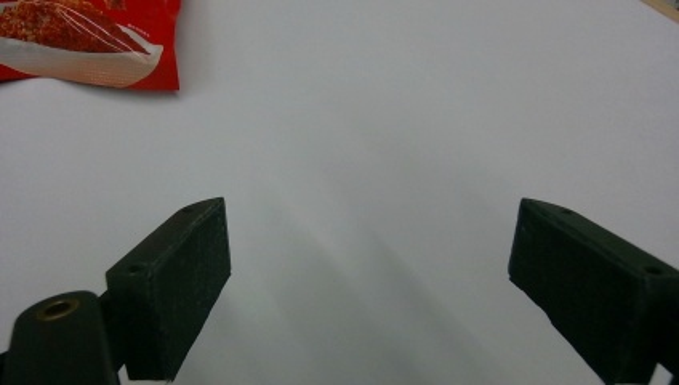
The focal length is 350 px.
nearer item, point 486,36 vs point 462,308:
point 462,308
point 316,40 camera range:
19.8cm
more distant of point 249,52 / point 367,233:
point 249,52
